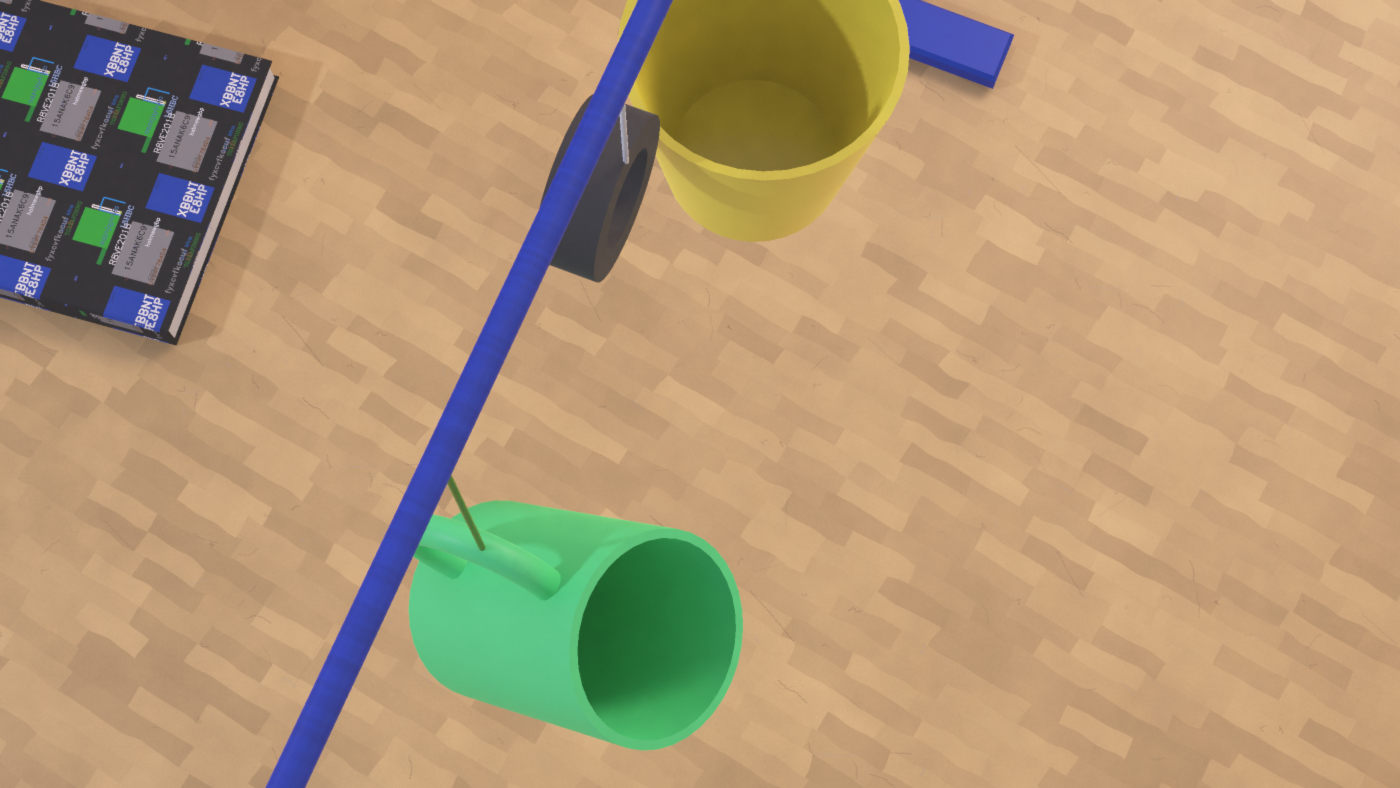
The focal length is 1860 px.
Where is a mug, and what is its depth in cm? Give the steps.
Location: (532, 618)
Edge pixels: (409, 597), (739, 653)
Size in the image = √((739 - 409)² + (653 - 597)²) = 335 px
Actual size ≈ 11.0 cm
Depth = focal length × actual size / size in the image = 1860 × 11.0 / 335 = 61.1 cm
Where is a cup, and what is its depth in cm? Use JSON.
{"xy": [768, 104], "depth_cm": 66.2}
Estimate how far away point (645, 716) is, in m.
0.586
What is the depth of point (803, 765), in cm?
87.7
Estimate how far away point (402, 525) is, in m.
0.436
